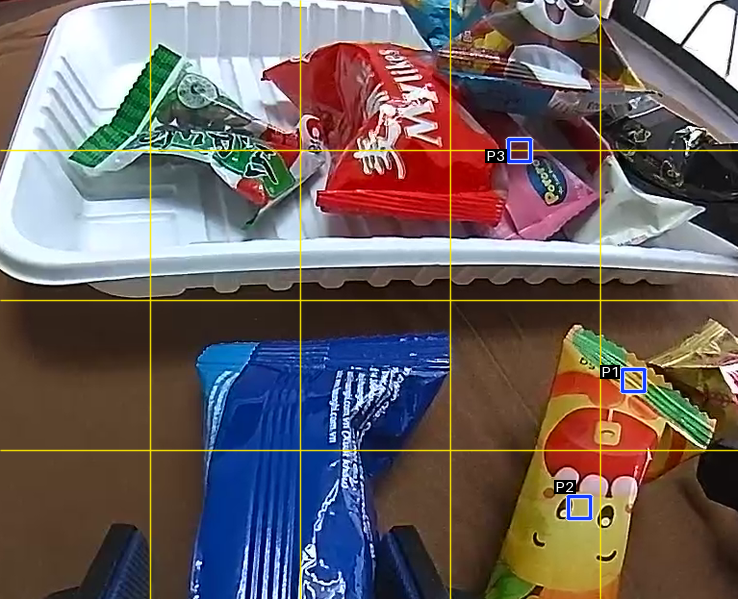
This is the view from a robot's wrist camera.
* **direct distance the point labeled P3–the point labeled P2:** 13cm
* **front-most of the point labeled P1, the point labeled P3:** The point labeled P1
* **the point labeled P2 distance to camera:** 11cm
